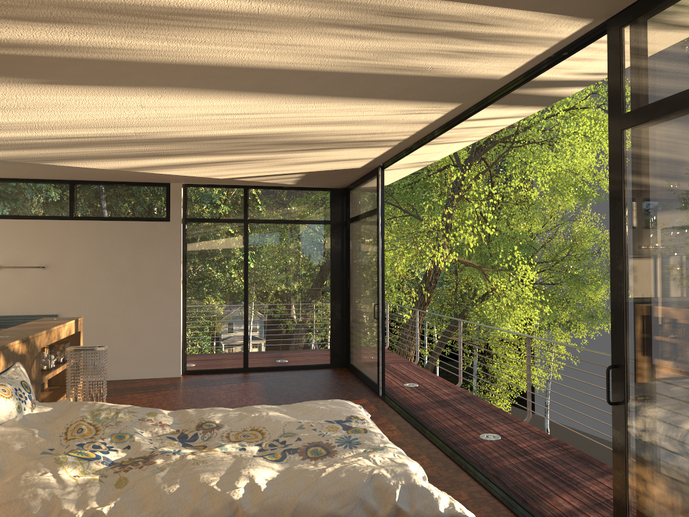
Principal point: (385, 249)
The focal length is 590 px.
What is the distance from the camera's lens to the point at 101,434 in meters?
2.75

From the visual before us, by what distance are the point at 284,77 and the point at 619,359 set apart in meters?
1.90

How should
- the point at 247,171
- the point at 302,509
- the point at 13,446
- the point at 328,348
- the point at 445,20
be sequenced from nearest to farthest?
the point at 302,509 → the point at 445,20 → the point at 13,446 → the point at 247,171 → the point at 328,348

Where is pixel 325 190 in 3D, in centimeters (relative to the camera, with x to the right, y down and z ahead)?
(-84, -81, 823)

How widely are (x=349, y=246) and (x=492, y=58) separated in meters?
5.28

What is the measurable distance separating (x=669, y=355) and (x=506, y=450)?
8.41 ft

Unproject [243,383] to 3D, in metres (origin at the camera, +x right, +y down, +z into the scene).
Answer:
(-1.72, 1.61, 7.16)

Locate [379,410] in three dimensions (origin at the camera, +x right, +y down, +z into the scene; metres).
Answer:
(-0.07, 1.57, 5.79)

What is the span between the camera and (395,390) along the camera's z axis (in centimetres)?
671

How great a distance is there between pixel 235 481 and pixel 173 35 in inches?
63.9

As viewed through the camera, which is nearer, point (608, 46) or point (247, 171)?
point (608, 46)

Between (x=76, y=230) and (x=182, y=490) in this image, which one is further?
(x=76, y=230)

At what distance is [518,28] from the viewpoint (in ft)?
8.22

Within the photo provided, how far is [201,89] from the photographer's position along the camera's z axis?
2.68 metres

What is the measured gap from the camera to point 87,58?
2.11m

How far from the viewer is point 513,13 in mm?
2316

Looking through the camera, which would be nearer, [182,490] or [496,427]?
[182,490]

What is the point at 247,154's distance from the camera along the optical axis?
4.51 metres

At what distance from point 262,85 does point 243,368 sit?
19.0 feet

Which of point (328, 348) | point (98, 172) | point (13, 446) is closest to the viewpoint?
point (13, 446)

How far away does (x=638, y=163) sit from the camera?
2387mm

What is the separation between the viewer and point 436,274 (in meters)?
12.0

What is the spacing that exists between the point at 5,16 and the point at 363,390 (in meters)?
5.60
